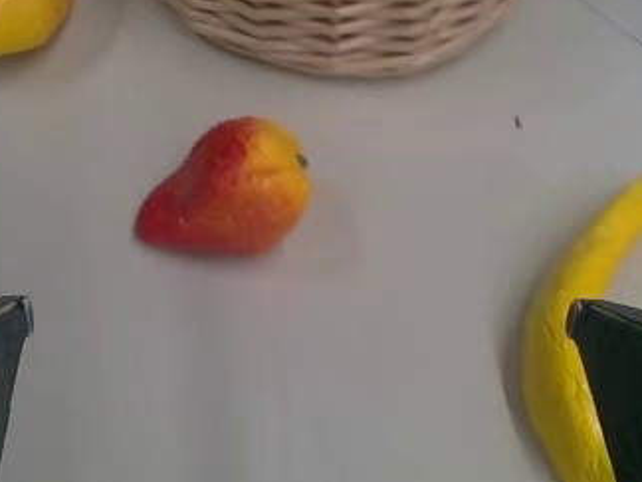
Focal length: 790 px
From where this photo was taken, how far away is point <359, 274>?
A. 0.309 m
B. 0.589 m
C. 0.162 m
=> A
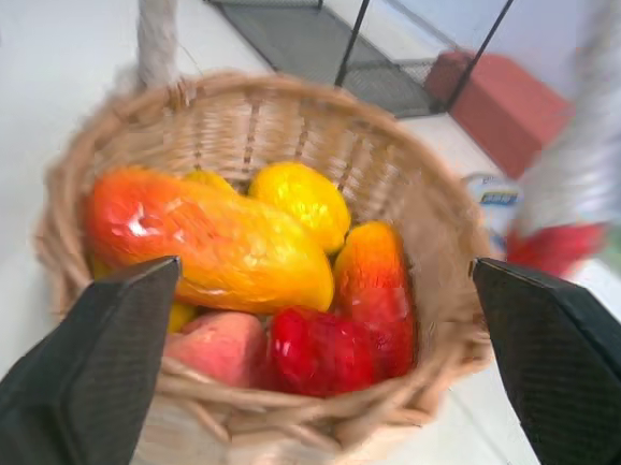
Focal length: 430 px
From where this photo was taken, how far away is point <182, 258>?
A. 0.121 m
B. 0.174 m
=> B
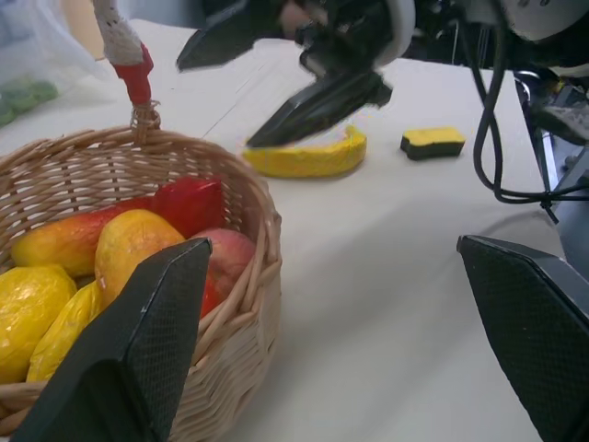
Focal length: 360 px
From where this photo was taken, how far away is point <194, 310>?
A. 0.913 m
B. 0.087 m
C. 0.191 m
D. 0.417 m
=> B
